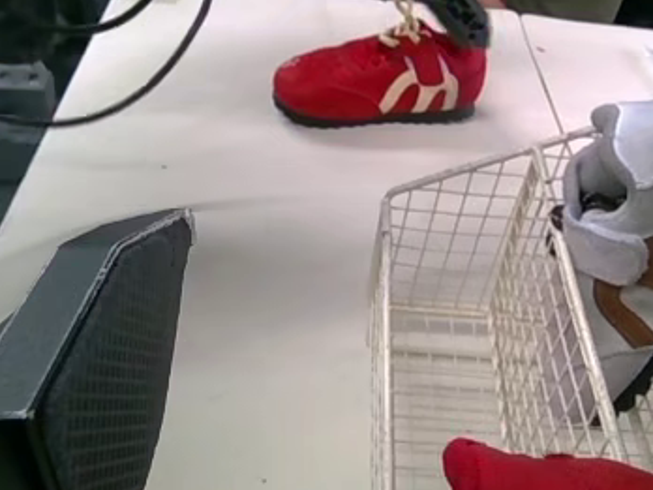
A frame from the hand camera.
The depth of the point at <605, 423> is 23.3 cm.
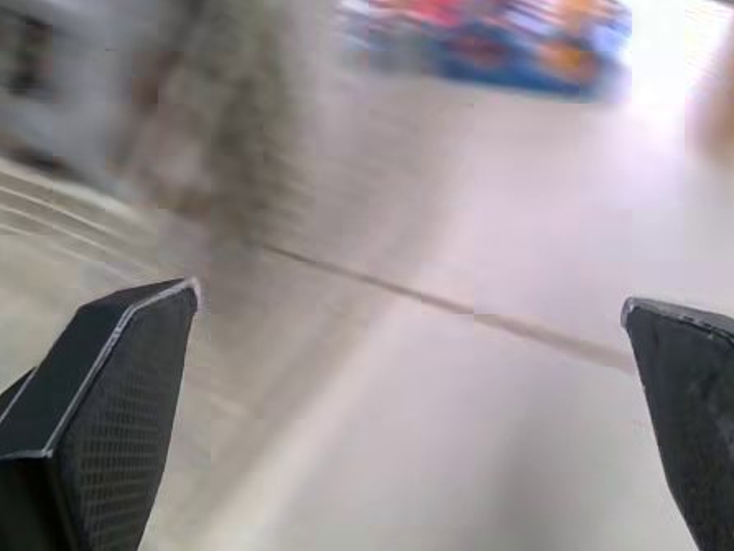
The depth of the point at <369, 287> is 30.8 cm.
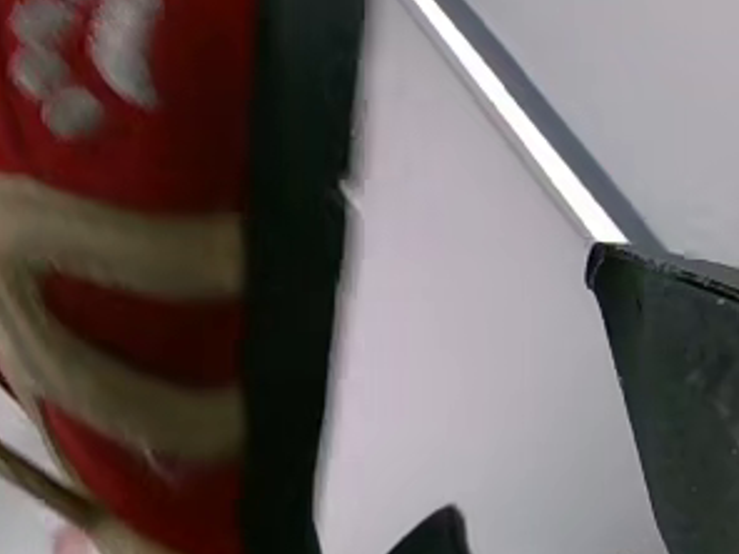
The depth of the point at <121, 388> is 11.1 cm.
